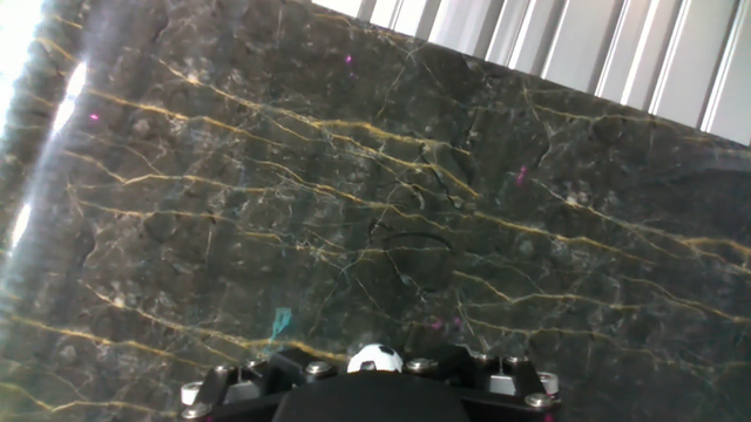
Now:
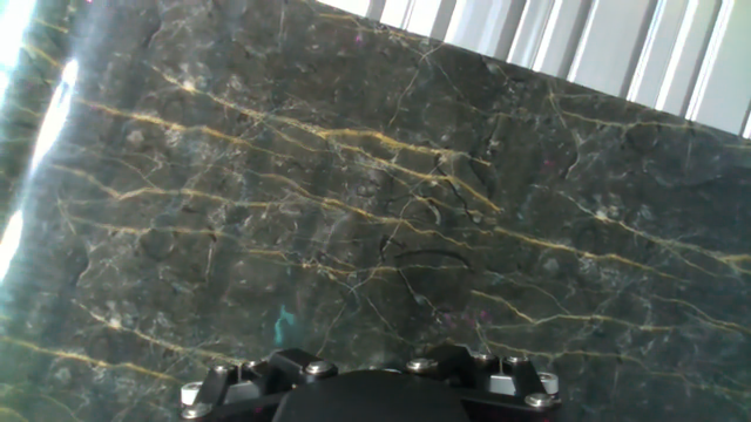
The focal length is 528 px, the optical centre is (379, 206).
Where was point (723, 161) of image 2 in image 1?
[682, 151]
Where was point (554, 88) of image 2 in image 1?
[527, 84]
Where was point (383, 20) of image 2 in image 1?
[372, 21]
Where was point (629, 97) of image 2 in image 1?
[596, 93]
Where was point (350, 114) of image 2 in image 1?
[341, 106]
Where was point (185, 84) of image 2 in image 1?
[190, 77]
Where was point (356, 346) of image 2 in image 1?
[346, 324]
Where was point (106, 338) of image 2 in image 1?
[110, 317]
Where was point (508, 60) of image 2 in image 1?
[486, 58]
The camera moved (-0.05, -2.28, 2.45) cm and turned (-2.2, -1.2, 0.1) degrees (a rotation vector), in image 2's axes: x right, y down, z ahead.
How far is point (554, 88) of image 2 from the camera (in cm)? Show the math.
Match in image 1: (527, 84)
Lens distortion: small
Without the rotation = (527, 84) rotated by (2.2, 1.2, -0.1) degrees = (540, 61)
Parallax in y = 61 - 88 = -27 px
Pixels from centre = 61 - 206 = -145 px
Depth = (focal length * move down - pixels from centre * move ahead) / parallax = (528 * (-2.28) - (-145) * 2.45) / (-27) = (-1203.84 - (-355.25)) / (-27) = -848.59 / (-27) = 31.4 cm
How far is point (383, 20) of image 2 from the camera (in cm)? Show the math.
Match in image 1: (372, 21)
Lens distortion: small
Without the rotation = (372, 21) rotated by (2.2, 1.2, -0.1) degrees = (383, -2)
Parallax in y = -2 - 20 = -22 px
Pixels from centre = -2 - 206 = -208 px
Depth = (focal length * move down - pixels from centre * move ahead) / parallax = (528 * (-2.28) - (-208) * 2.45) / (-22) = (-1203.84 - (-509.6)) / (-22) = -694.24 / (-22) = 31.6 cm
